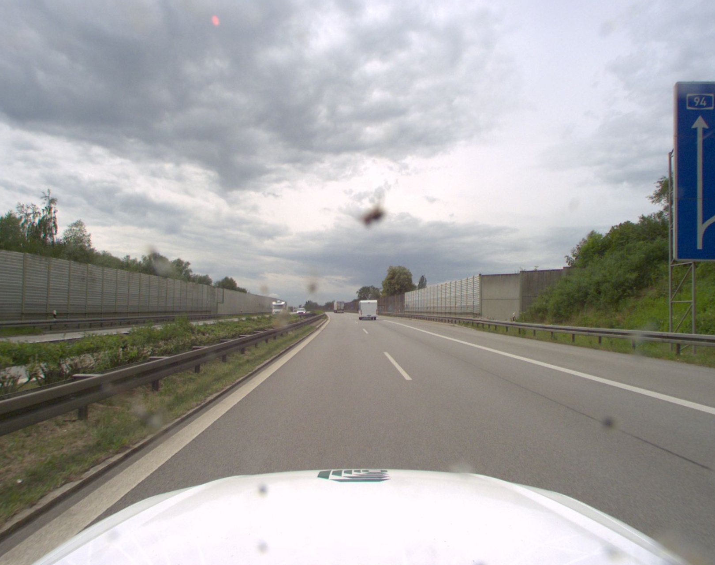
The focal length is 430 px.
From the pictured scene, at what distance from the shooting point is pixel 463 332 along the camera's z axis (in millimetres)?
27630

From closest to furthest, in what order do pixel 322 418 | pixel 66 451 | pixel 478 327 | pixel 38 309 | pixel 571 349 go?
1. pixel 66 451
2. pixel 322 418
3. pixel 571 349
4. pixel 38 309
5. pixel 478 327

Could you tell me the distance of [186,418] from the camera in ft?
19.7

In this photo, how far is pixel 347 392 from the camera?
779cm

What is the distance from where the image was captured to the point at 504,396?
7317 mm

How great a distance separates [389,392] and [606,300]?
2047 centimetres

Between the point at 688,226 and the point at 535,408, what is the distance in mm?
11525

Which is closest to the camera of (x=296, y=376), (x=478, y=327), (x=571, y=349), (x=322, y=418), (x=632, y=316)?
(x=322, y=418)

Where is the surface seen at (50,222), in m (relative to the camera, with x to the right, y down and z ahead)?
(-32.83, -6.23, 45.37)

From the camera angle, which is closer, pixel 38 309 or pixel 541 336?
pixel 541 336

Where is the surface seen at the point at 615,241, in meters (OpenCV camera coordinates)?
(18.85, -2.83, 32.00)

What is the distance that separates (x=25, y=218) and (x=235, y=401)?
50.3 metres

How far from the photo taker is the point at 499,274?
34.8 metres

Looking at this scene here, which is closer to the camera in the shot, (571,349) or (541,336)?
(571,349)

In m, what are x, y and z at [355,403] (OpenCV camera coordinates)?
(-0.05, 1.99, 6.96)

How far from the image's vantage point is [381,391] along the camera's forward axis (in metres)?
7.97

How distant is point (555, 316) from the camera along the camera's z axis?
28.5 meters

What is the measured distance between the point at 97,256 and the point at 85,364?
62.5m

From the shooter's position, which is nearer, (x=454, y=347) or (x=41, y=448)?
(x=41, y=448)

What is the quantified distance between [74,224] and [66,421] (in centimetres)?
6346

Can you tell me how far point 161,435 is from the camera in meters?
5.15

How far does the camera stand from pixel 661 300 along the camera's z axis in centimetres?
2095

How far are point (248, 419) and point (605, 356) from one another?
11.7 m
